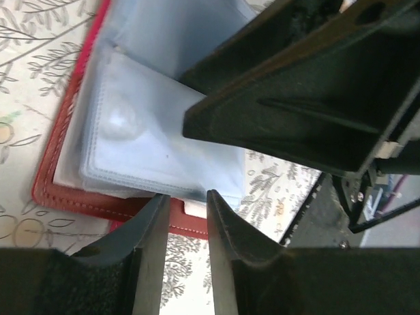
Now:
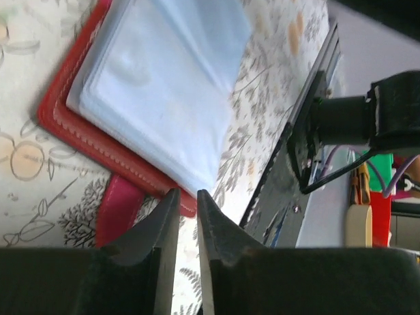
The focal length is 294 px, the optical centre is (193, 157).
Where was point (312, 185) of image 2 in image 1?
[366, 219]
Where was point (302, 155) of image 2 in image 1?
[352, 187]
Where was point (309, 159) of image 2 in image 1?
[360, 193]
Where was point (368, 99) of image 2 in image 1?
out of view
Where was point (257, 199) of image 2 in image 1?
[288, 240]
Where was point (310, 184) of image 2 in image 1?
[362, 222]
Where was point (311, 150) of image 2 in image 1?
[365, 181]
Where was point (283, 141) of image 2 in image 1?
[326, 174]
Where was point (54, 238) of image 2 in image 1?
hidden
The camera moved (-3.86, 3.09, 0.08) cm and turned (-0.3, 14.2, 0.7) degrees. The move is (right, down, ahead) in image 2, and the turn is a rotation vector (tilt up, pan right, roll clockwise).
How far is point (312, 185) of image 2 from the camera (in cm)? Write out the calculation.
In image 1: (366, 219)
Lens distortion: small
Corrected for the turn = (366, 219) rotated by (0.3, -14.2, -0.7) degrees = (279, 210)
Shift in x = 279 - 312 = -33 px
Pixels from centre = 279 - 193 = 86 px
Depth = (focal length * move right - pixels from centre * move ahead) / shift = (294 * (-3.86) - 86 * 0.08) / (-33) = (-1134.84 - 6.88) / (-33) = -1141.72 / (-33) = 34.6 cm
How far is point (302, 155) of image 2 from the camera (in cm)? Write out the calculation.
In image 1: (352, 187)
Lens distortion: small
Corrected for the turn = (352, 187) rotated by (0.3, -14.2, -0.7) degrees = (268, 181)
Shift in x = 268 - 302 = -34 px
Pixels from centre = 268 - 193 = 75 px
Depth = (focal length * move right - pixels from centre * move ahead) / shift = (294 * (-3.86) - 75 * 0.08) / (-34) = (-1134.84 - 6) / (-34) = -1140.84 / (-34) = 33.6 cm
